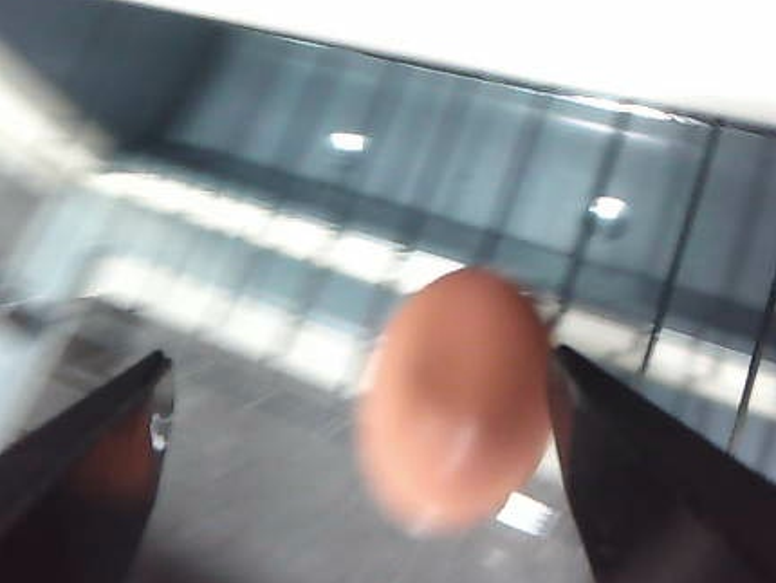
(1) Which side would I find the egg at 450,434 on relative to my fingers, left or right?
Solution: right
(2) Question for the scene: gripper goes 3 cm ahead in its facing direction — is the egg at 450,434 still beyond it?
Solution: Yes
